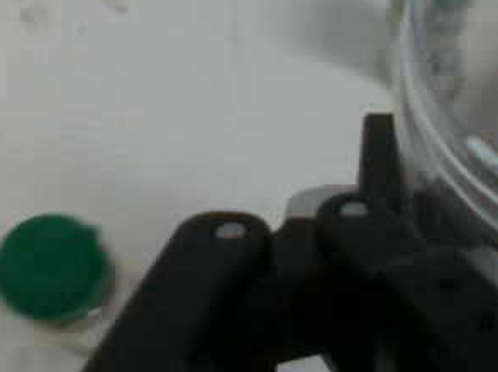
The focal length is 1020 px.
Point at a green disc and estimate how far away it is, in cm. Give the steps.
Pixel: (49, 266)
Opposite edges: (37, 322), (72, 216)
Size in the image = √((72 − 37)² + (322 − 216)²) = 112 px
Actual size ≈ 3.6 cm
Depth = focal length × actual size ÷ size in the image = 1020 × 3.6 ÷ 112 = 32.8 cm
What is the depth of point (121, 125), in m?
0.48
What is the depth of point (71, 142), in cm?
47.2
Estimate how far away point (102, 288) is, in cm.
36.4
